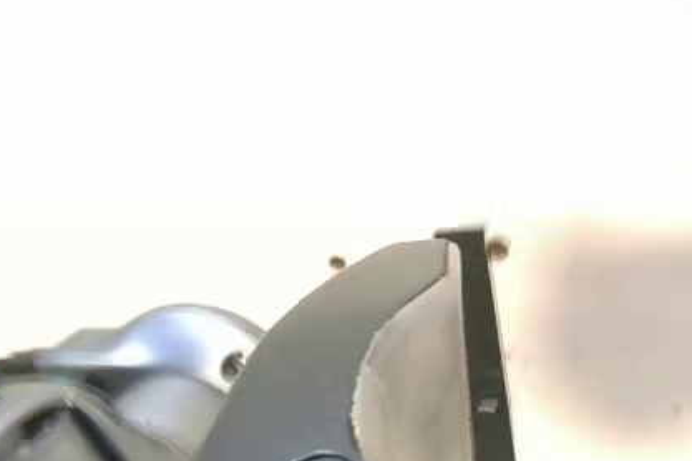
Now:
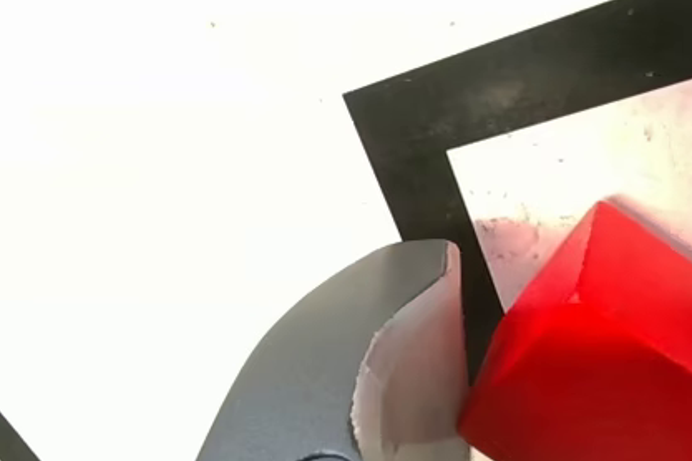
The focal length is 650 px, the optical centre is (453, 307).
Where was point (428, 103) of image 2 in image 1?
out of view
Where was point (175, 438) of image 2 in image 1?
out of view
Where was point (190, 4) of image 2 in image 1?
out of view
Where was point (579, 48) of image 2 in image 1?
out of view
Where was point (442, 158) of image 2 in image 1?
out of view
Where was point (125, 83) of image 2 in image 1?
out of view
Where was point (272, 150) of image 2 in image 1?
out of view
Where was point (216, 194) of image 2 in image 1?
out of view
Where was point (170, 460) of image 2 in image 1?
out of view
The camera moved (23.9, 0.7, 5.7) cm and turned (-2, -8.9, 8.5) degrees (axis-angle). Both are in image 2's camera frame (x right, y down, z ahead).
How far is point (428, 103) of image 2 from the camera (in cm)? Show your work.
Match in image 1: out of view, so can't triangulate
Depth ≈ 13.8 cm
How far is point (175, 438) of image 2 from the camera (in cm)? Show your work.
Match in image 1: out of view, so can't triangulate
Depth ≈ 21.3 cm
